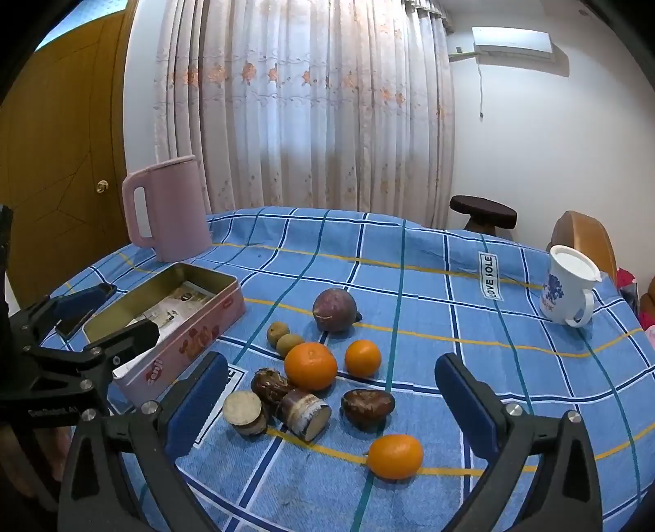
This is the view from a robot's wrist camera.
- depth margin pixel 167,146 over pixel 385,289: 39 cm
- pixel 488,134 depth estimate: 174 cm
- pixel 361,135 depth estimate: 136 cm
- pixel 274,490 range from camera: 13 cm
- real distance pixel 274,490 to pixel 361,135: 164 cm
